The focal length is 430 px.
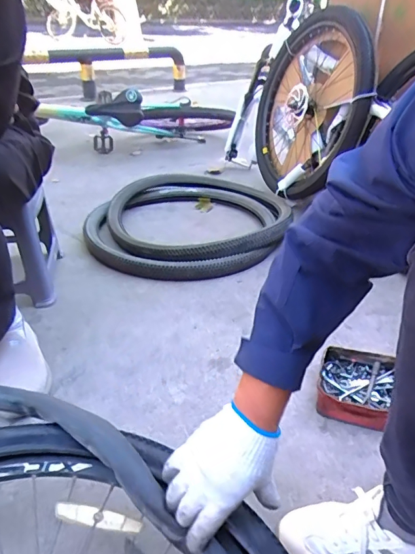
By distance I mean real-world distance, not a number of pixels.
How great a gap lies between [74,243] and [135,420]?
67.8 centimetres

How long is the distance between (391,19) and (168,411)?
127.1cm

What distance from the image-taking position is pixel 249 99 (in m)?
1.753

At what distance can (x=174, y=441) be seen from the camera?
0.760 m

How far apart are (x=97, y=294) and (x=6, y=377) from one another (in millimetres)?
377

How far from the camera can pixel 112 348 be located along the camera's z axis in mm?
960

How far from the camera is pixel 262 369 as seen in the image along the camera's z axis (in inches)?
19.31

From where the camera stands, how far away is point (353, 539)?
1.768ft

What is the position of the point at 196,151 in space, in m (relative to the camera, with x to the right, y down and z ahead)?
(-0.057, -0.628, 2.170)

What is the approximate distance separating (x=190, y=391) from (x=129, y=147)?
165.4 centimetres

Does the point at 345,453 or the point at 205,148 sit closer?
the point at 345,453

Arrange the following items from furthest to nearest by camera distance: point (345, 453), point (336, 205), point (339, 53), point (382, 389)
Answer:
point (339, 53)
point (382, 389)
point (345, 453)
point (336, 205)

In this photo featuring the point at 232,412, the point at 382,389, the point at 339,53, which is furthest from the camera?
the point at 339,53

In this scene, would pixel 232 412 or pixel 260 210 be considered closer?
pixel 232 412

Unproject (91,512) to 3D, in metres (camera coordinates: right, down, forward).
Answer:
(-0.144, 0.292, 0.537)

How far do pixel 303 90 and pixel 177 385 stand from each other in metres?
1.090

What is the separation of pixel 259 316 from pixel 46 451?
0.331 meters

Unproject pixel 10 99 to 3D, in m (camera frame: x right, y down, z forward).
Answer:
(-0.365, -0.330, 0.804)

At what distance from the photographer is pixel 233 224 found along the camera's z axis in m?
1.452

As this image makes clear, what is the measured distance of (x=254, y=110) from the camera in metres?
1.813

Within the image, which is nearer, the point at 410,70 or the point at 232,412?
the point at 232,412

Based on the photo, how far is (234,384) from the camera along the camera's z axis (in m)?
0.881

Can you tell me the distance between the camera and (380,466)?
72.6 cm
